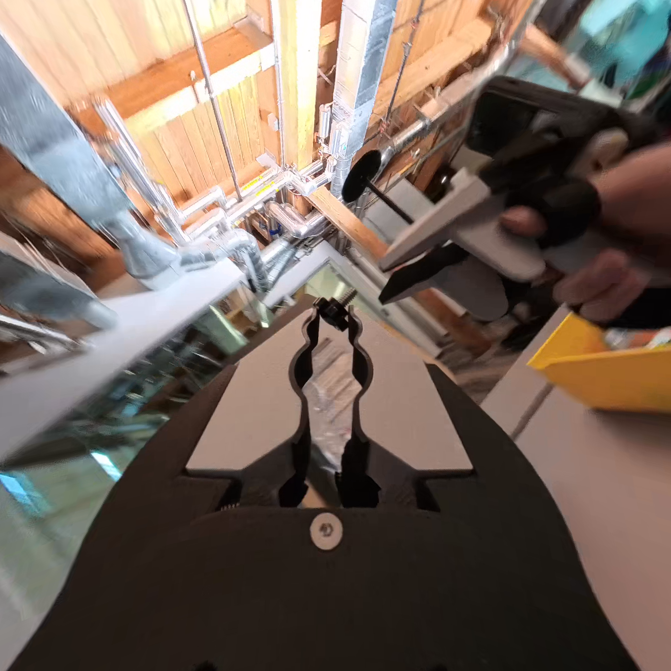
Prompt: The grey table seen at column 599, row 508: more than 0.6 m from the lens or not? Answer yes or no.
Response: No.

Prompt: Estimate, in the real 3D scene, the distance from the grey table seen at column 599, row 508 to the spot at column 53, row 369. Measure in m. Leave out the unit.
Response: 3.56

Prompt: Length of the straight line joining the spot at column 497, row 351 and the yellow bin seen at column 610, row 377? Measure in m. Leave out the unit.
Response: 2.83

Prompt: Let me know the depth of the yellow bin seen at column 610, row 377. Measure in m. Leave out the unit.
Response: 0.35

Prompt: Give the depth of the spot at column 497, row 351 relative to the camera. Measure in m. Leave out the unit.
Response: 2.85

